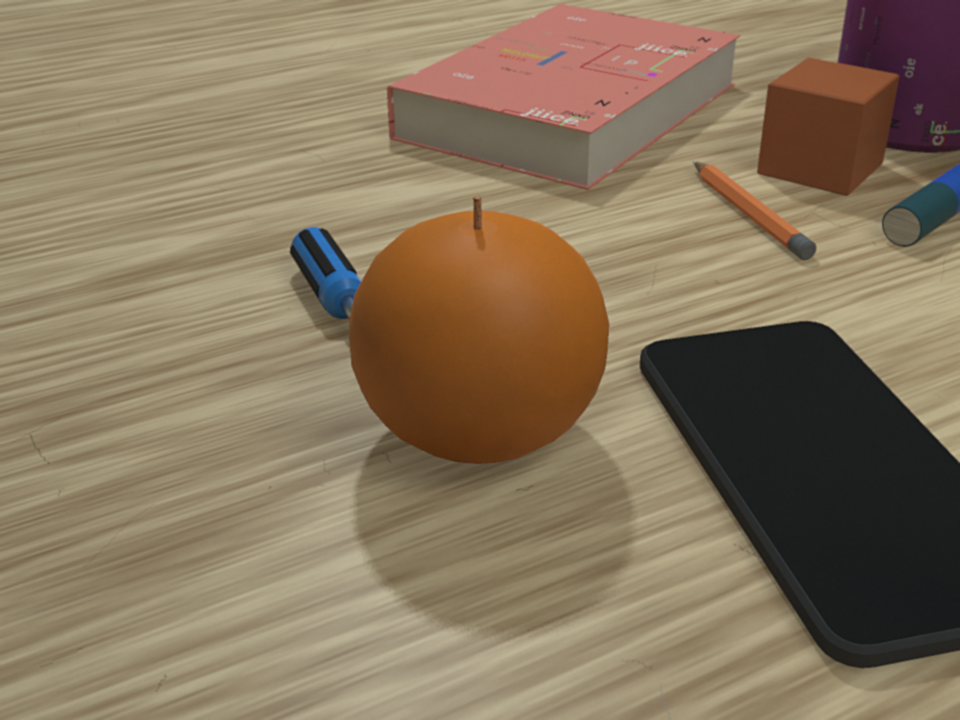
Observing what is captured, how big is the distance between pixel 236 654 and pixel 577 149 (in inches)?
12.56

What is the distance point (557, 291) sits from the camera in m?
0.344

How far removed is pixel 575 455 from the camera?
15.14 inches

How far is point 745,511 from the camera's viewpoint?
1.144 ft

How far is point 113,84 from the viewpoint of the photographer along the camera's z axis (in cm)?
68.9

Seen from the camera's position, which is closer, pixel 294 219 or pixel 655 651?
pixel 655 651

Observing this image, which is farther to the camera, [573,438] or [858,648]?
[573,438]

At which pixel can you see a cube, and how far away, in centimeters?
(826, 125), 54.0 centimeters

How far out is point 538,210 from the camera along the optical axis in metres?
0.540

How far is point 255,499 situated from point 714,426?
149mm

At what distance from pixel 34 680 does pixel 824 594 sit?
21.0cm

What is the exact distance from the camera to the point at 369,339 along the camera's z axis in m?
0.350

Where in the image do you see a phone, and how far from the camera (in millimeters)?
(824, 483), 358 millimeters

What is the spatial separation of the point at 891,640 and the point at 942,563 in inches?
1.44

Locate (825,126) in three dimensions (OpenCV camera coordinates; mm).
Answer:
(158, -107, 541)

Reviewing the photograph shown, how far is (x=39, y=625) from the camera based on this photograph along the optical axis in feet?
1.057

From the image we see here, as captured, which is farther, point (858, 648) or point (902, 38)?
point (902, 38)

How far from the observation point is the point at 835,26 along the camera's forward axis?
2.531ft

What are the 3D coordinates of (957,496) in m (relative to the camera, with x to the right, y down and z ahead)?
(0.143, 0.041, 0.352)
